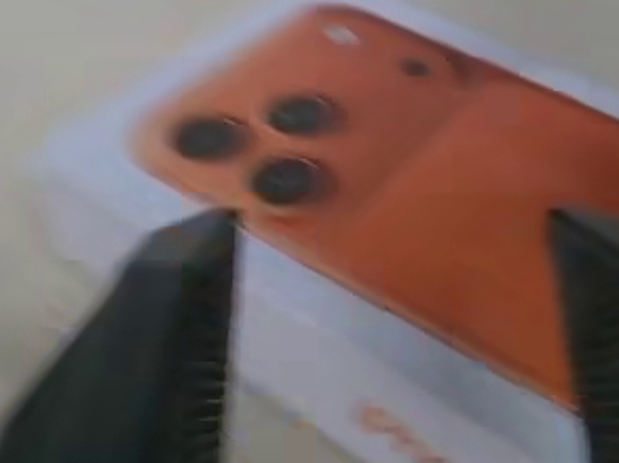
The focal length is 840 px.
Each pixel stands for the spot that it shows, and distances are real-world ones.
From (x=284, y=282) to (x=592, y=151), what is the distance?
0.242 ft

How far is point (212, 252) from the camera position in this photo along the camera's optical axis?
8.9 centimetres

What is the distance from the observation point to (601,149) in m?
0.171

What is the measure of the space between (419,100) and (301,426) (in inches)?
2.82

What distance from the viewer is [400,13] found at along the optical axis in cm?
20.3

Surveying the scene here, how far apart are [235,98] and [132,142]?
0.080 feet

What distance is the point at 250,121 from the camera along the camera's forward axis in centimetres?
16.8

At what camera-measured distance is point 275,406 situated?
6.25 inches

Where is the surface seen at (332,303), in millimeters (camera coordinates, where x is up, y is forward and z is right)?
(-11, 136, 4)

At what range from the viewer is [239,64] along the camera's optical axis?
18.1cm

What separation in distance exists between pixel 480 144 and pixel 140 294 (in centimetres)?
10.6

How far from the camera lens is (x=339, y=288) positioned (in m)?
0.138

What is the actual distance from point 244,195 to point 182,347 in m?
0.081

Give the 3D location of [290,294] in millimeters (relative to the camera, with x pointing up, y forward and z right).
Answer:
(-10, 139, -3)

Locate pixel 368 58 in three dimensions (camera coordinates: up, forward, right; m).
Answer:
(0.039, 0.187, 0.013)

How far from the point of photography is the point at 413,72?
0.185m

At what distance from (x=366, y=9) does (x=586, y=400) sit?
0.133m

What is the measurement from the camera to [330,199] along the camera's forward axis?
0.501ft
